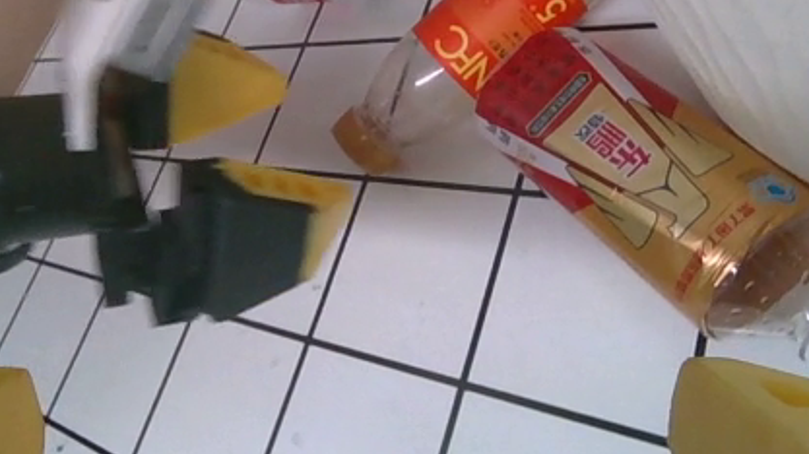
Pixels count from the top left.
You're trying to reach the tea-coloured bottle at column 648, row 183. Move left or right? right
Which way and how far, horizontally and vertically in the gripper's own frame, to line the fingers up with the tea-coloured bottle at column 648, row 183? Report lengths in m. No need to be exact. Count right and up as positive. 0.11, -0.08
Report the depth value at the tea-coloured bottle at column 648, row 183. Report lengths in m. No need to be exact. 0.29
